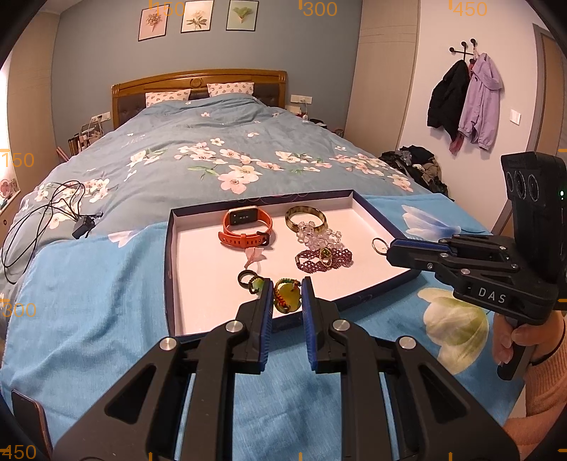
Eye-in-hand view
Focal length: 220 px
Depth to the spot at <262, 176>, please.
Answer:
57 cm
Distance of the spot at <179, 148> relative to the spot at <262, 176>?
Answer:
35 cm
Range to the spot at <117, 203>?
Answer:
41 cm
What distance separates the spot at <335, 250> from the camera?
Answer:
27 cm
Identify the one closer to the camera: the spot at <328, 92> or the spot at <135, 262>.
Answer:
The spot at <135, 262>
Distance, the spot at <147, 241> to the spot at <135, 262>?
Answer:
4 cm
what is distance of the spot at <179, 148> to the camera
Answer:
66 cm
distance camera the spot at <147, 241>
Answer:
25 cm
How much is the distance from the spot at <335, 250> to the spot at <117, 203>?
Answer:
50 cm
